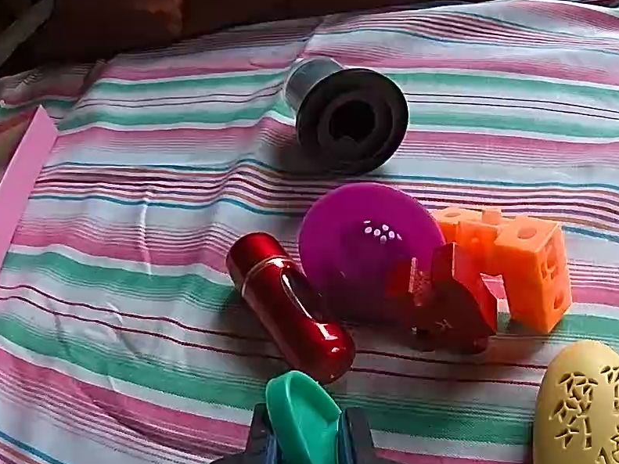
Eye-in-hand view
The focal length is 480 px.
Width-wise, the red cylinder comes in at 1 inch.
